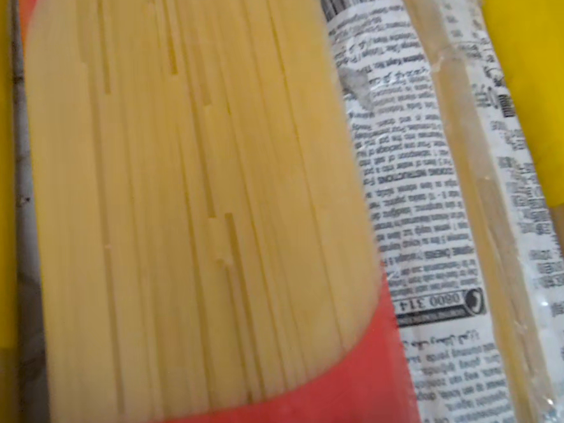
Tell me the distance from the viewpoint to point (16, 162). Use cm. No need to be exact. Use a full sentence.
Point (16, 162) has a depth from the camera of 13 centimetres.

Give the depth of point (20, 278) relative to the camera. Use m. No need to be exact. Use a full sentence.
Measured from the camera, point (20, 278) is 0.12 metres away.

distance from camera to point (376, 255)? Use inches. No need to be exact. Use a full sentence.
From the viewpoint of this photo, point (376, 255) is 4 inches away.

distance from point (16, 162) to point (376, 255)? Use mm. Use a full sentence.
distance from point (16, 162) to point (376, 255) is roughly 116 millimetres

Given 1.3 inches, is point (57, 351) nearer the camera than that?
Nope

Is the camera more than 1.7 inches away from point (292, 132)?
Yep

